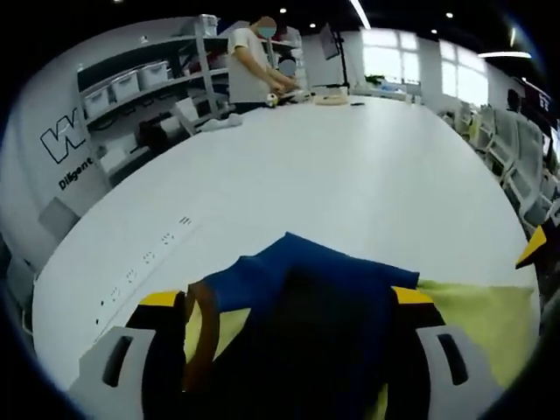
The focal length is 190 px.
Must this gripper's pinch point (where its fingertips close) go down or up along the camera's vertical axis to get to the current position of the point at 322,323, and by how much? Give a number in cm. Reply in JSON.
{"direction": "down", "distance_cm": 3.7}

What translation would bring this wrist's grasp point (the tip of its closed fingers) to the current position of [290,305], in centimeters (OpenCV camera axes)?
(0.7, 2.8, 1.5)

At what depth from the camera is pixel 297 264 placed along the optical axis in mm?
174

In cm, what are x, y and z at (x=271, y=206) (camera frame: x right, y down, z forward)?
(-1.8, -0.6, 26.2)

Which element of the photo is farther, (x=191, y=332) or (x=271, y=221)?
(x=271, y=221)

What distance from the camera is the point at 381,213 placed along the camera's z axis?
21.8 centimetres

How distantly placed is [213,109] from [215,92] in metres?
0.723

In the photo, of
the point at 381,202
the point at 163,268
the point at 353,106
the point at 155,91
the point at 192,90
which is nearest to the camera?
the point at 163,268

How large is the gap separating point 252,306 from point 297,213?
0.132m

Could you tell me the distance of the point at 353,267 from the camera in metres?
0.158

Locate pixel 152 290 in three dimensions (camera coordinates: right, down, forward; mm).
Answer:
(-160, 98, 168)

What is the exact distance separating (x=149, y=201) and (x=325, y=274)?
39.9 cm

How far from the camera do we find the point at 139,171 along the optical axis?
1.849 feet

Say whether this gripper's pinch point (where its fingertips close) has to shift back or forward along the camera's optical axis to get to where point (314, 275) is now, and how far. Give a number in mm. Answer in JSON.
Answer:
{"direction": "forward", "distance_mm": 35}

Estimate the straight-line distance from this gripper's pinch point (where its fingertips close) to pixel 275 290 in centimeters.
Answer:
3.8

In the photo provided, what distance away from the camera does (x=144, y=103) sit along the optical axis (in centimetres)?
156.6

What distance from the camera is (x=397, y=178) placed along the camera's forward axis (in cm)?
27.2

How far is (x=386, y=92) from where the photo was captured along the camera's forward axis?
2164 mm

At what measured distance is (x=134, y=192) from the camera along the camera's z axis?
0.408 meters

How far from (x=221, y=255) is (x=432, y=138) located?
654 mm

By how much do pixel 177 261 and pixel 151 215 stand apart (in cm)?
16.2

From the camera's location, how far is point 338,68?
132.97 inches

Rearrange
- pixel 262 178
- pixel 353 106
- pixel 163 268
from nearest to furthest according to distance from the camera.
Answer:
pixel 163 268 → pixel 262 178 → pixel 353 106

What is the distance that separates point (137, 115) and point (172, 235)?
95.54 inches

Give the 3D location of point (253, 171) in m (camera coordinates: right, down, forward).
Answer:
(-0.061, -0.077, 0.357)

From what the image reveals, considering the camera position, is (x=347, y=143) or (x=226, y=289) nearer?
(x=226, y=289)

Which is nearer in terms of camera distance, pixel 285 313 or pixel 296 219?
pixel 285 313
